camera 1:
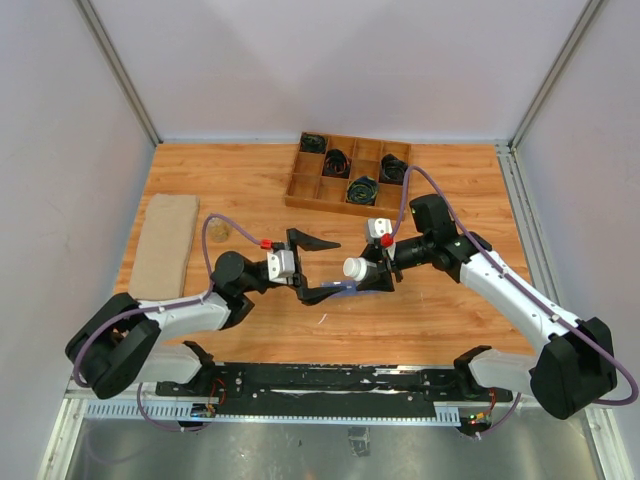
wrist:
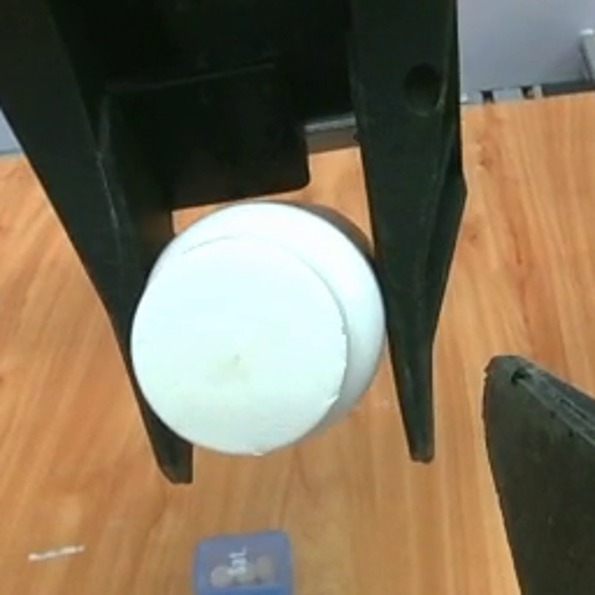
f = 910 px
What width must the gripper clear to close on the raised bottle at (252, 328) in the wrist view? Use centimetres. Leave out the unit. 4.8
